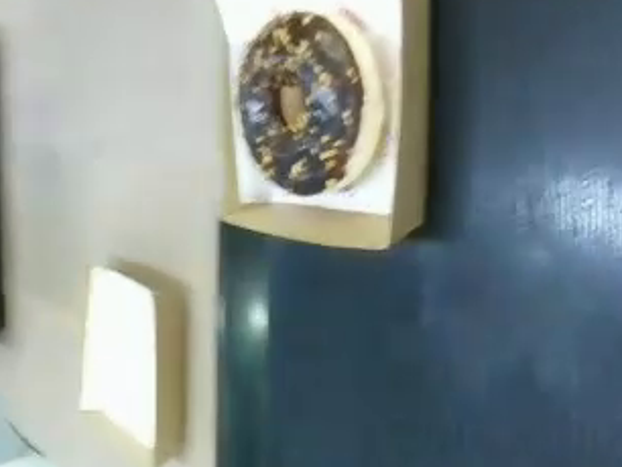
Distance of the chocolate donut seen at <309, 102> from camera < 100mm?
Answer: no
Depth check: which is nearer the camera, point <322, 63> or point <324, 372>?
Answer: The nearer one is point <322, 63>.
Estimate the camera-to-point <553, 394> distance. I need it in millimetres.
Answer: 302mm or so.
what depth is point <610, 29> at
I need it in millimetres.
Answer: Roughly 272mm.
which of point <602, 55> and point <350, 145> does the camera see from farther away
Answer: Point <350, 145>, I'd say.
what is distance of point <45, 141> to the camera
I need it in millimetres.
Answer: That's 688mm.
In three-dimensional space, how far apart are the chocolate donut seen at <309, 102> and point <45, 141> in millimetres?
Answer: 428mm or so.
